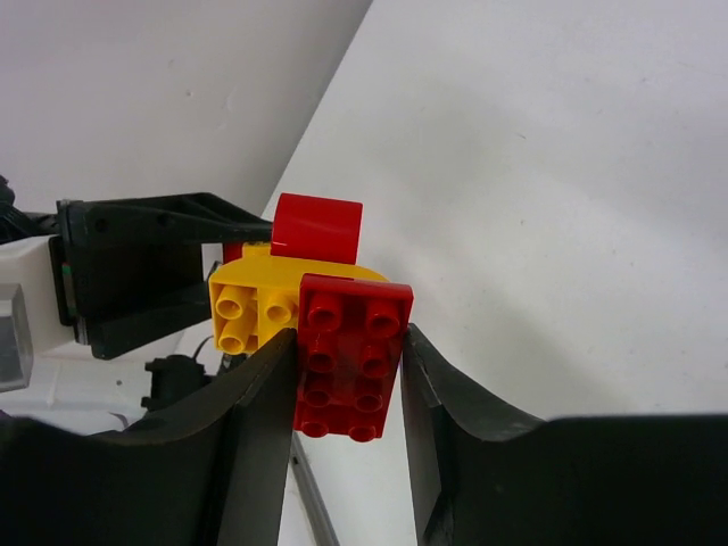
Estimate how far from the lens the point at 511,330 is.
36.1 cm
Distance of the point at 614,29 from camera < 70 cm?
yep
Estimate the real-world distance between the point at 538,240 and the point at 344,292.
27.6 cm
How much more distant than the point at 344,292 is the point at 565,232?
21.7 cm
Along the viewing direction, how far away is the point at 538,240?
36.0 cm
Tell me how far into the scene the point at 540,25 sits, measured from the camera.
40.3 cm
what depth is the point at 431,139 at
48.4 cm
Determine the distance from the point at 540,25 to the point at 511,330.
27.7 cm
